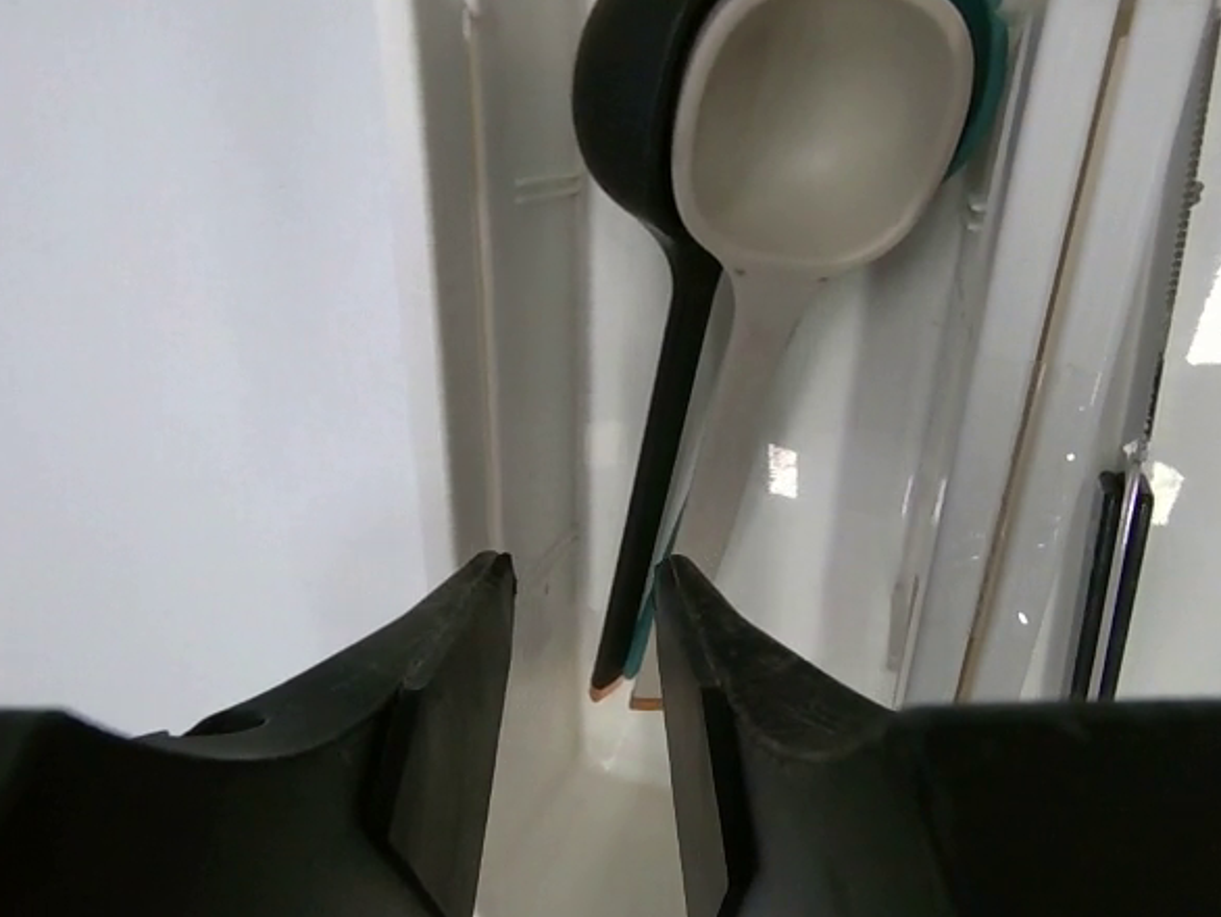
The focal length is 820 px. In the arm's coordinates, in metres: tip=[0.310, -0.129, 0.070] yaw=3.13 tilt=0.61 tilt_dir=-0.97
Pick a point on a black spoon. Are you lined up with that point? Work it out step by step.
Black spoon: at (649, 13)
Where the gripper would land if lowered vertically: (631, 501)
Gap right in the picture ~ 0.011 m
Gap up in the picture ~ 0.089 m
Picture right, in the arm's axes = (cos(yaw), sin(yaw)) = (cos(3.13), sin(3.13)) = (-1.000, 0.012)
Picture up, in the arm's axes = (-sin(yaw), cos(yaw)) = (-0.012, -1.000)
Move = gap right * picture right + gap up * picture up = 0.011 * (-1.000, 0.012) + 0.089 * (-0.012, -1.000) = (-0.012, -0.089) m
Target = tip + move = (0.310, -0.129) + (-0.012, -0.089) = (0.298, -0.218) m
Distance to move = sqrt((-0.012)**2 + (-0.089)**2) = 0.090 m
Lined up (within 0.02 m)? 0.090 >= 0.02, so no
